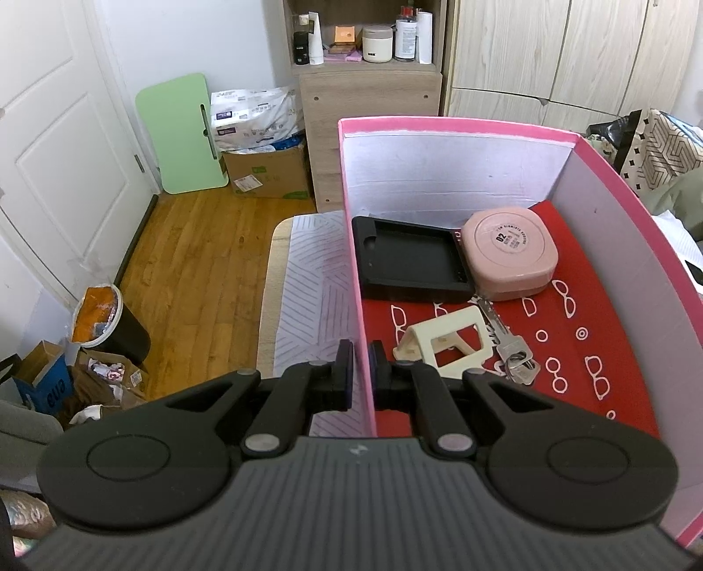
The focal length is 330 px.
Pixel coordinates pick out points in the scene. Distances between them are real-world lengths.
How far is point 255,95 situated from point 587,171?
3.781 ft

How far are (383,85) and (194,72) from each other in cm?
82.3

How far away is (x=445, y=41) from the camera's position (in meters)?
0.787

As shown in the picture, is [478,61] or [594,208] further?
[478,61]

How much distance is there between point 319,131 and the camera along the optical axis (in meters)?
1.022

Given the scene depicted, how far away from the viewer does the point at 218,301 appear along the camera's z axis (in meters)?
1.057

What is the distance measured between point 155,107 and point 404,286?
1497mm

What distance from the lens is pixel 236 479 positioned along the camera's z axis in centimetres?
4.8

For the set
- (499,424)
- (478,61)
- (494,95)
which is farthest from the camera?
(494,95)

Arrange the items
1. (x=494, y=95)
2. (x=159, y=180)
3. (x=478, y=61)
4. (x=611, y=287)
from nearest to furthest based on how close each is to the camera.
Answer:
(x=611, y=287)
(x=478, y=61)
(x=494, y=95)
(x=159, y=180)

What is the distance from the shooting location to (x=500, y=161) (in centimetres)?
22.9

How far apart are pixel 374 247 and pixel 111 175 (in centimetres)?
140.3

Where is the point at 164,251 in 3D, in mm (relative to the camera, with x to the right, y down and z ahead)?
(-806, -90, 1207)

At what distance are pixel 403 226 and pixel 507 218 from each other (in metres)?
0.086

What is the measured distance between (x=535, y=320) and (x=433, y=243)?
9.7 centimetres

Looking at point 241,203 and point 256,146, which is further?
point 241,203

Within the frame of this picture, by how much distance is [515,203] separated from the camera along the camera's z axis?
0.264m

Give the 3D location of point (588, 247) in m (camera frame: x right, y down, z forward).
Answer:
(0.194, -0.021, 0.223)

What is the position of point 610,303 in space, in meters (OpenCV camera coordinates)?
(0.197, 0.024, 0.196)

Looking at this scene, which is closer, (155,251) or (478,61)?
(478,61)

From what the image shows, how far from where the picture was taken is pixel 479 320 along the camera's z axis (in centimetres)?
18.3

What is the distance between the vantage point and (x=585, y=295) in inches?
8.27

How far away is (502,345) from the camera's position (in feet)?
0.670
